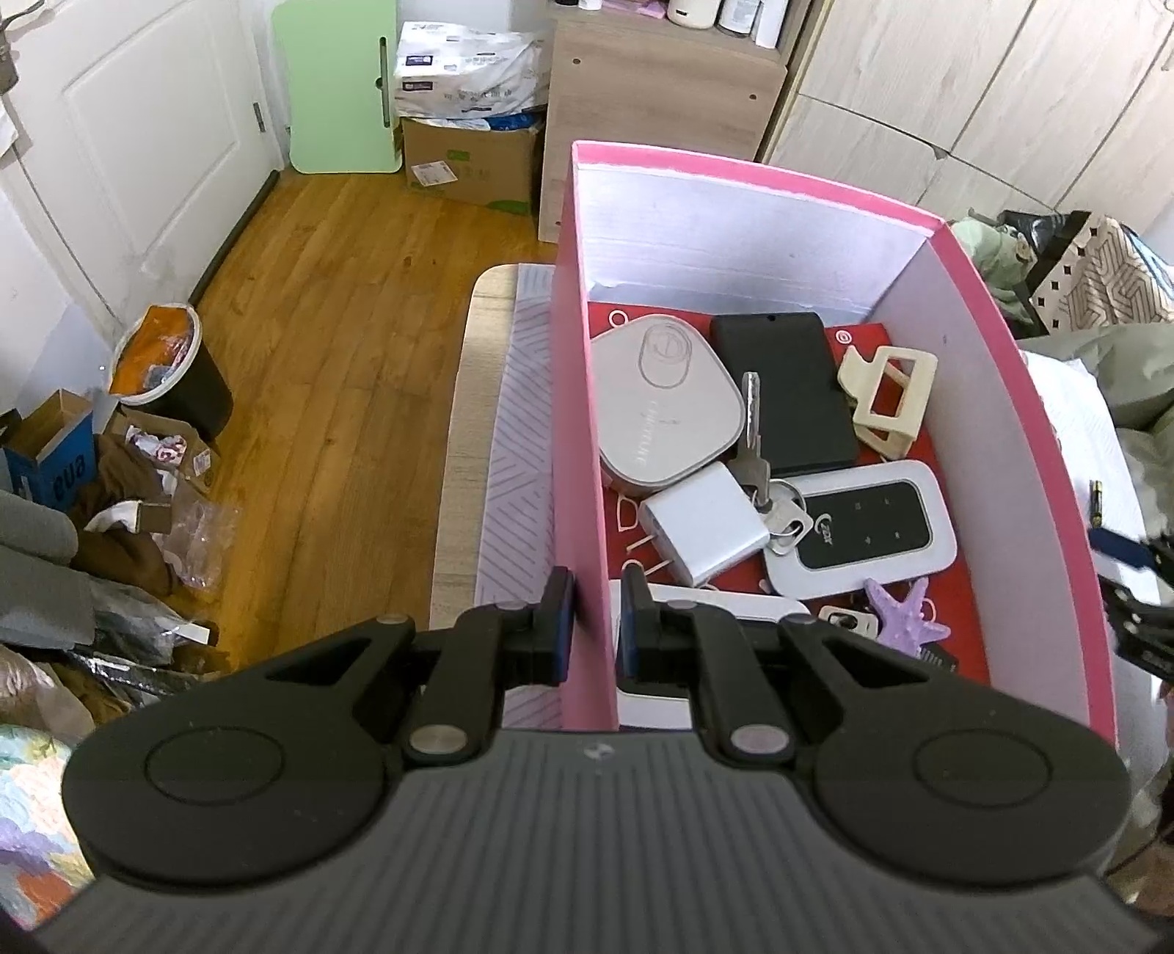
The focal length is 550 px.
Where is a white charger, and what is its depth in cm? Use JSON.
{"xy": [703, 525], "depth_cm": 22.7}
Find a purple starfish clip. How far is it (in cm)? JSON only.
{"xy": [907, 630], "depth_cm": 19.6}
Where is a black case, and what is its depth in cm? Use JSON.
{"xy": [805, 428], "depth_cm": 24.9}
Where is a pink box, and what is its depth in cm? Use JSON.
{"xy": [658, 227], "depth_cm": 25.1}
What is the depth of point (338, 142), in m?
1.272
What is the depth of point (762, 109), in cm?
91.1
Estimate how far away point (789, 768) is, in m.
0.055
